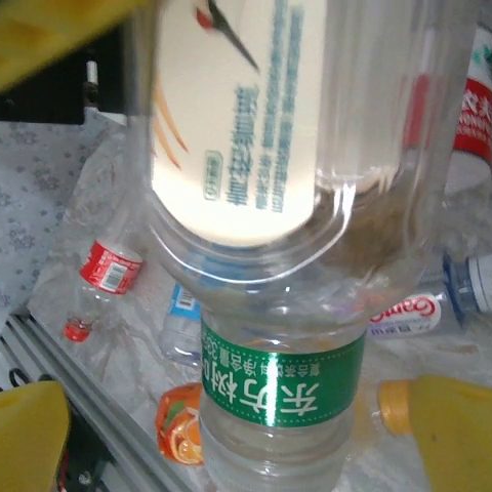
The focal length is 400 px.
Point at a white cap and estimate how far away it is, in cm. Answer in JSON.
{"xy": [489, 271], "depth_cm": 21.8}
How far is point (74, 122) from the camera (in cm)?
12.9
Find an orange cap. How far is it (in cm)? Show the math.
Location: (393, 392)
Endpoints: (393, 381), (395, 434)
Span in the image = √((395 − 393)² + (434 − 381)²) = 53 px
Actual span ≈ 2.9 cm
Depth = focal length × actual span ÷ span in the image = 400 × 2.9 ÷ 53 = 21.9 cm
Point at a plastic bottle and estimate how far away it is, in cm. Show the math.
Location: (454, 291)
Endpoints: (437, 268), (443, 332)
Span in the image = √((443 − 437)² + (332 − 268)²) = 64 px
Actual span ≈ 3.7 cm
Depth = focal length × actual span ÷ span in the image = 400 × 3.7 ÷ 64 = 23.1 cm
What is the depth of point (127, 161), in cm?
60.4
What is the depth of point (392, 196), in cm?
6.7
